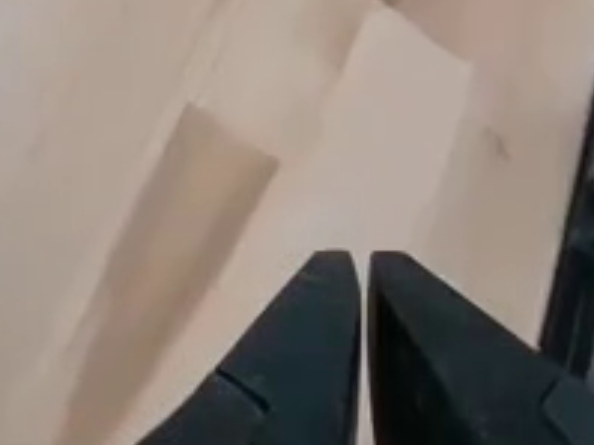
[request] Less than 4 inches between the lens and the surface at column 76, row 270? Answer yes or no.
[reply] no
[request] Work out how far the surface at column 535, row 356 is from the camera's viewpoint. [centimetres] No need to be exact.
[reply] approximately 8 centimetres
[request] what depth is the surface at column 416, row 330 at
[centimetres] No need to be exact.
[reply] approximately 8 centimetres
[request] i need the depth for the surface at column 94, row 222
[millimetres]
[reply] approximately 238 millimetres
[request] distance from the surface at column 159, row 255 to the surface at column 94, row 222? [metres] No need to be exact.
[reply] approximately 0.02 metres
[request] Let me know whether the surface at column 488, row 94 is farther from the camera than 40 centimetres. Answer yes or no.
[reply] no
